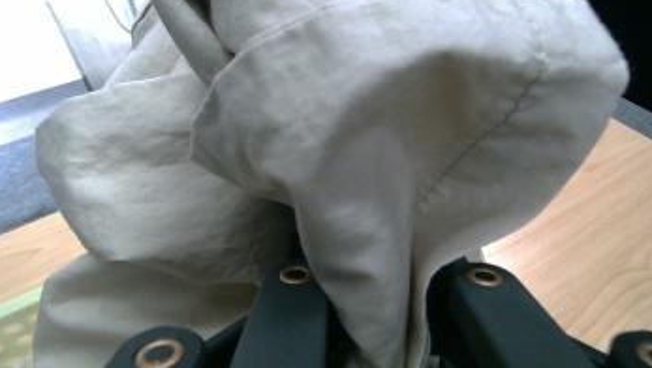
Seen from the camera, of the spot at pixel (634, 211) and the fabric seen at (386, 177) the further one is the spot at pixel (634, 211).
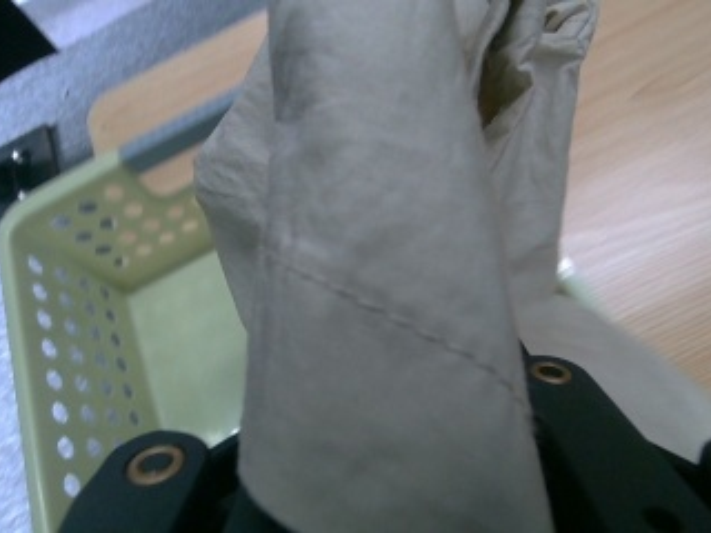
Seen from the camera, of the spot at pixel (683, 187) and the spot at pixel (21, 87) the further one is the spot at pixel (21, 87).
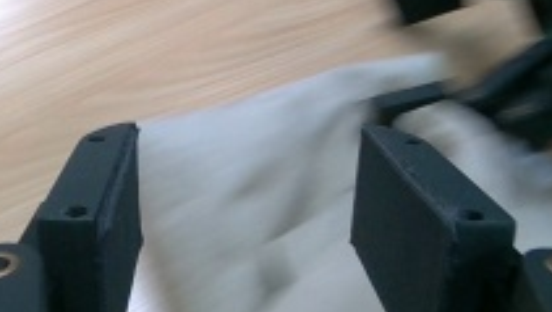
Seen from the camera, of the cloth seen at (276, 255) and the spot at pixel (105, 279) the further one is the cloth seen at (276, 255).
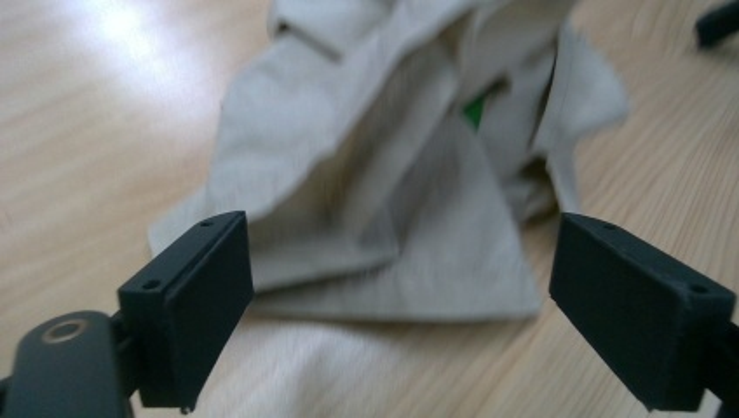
Seen from the camera, of the cloth seen at (393, 166) and the spot at pixel (126, 213) the further one is the spot at pixel (126, 213).
